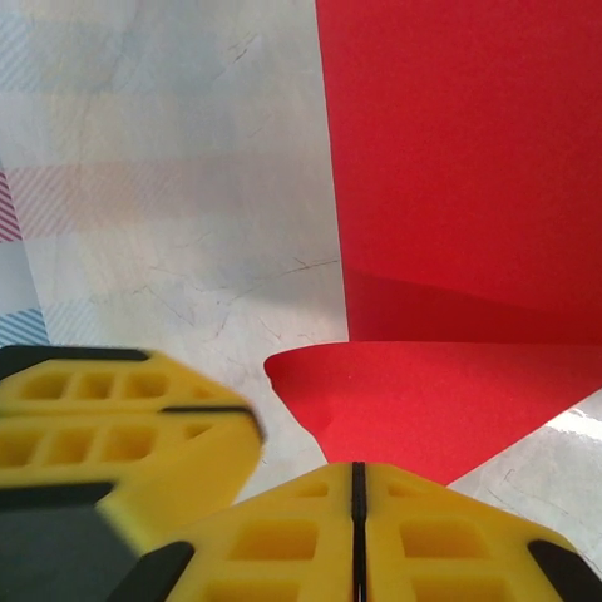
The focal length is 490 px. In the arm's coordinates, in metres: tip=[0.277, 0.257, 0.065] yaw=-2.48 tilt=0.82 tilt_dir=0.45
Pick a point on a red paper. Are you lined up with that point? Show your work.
Red paper: pixel (512, 137)
Where the gripper would land if lowered vertically: (508, 393)
Error right in the picture ~ -0.004 m
Error up in the picture ~ 0.064 m
Picture right, in the arm's axes = (cos(yaw), sin(yaw)) = (cos(-2.48), sin(-2.48)) = (-0.789, -0.614)
Picture up, in the arm's axes = (-sin(yaw), cos(yaw)) = (0.614, -0.789)
Move = error right * picture right + error up * picture up = -0.004 * (-0.789, -0.614) + 0.064 * (0.614, -0.789) = (0.042, -0.048) m
Target = tip + move = (0.277, 0.257) + (0.042, -0.048) = (0.319, 0.209) m
Distance to move = sqrt(0.042**2 + (-0.048)**2) = 0.064 m
Lined up (within 0.02 m)? 0.064 >= 0.02, so no
